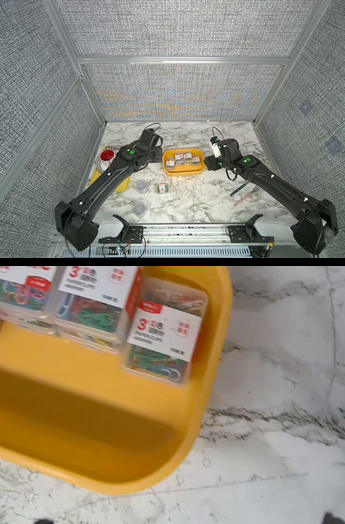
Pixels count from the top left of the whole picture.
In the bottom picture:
depth to the clip cases at (101, 284) = 22.8 cm
range to point (63, 407) = 27.5 cm
point (121, 325) observed depth = 22.9 cm
point (64, 378) depth = 27.7 cm
